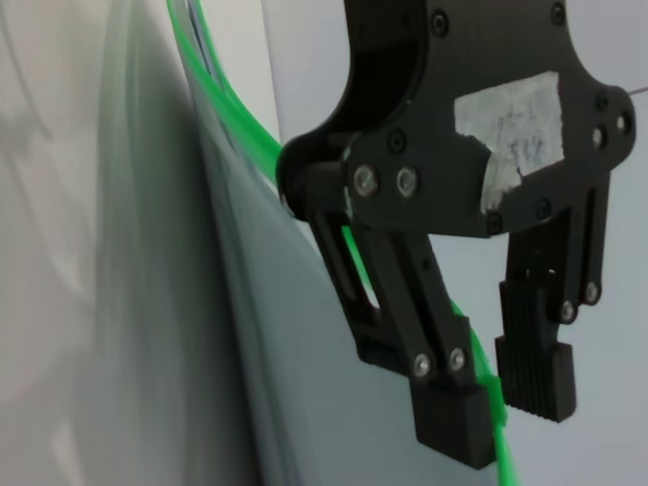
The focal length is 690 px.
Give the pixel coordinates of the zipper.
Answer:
(231, 101)

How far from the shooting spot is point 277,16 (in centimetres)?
61.4

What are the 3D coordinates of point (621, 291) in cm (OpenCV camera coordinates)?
(19.9, 3.2, 46.3)

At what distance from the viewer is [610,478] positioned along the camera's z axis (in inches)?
18.08

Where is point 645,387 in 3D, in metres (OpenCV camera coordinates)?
(0.210, 0.095, 0.454)

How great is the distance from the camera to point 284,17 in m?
0.611

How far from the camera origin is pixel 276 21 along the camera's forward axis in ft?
2.017

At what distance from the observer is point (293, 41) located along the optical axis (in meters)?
0.606

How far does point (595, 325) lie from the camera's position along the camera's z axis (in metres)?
0.469

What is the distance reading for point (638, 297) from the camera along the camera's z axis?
45.8 centimetres

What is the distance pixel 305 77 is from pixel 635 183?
0.281 metres

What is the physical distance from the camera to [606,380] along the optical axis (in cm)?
46.5
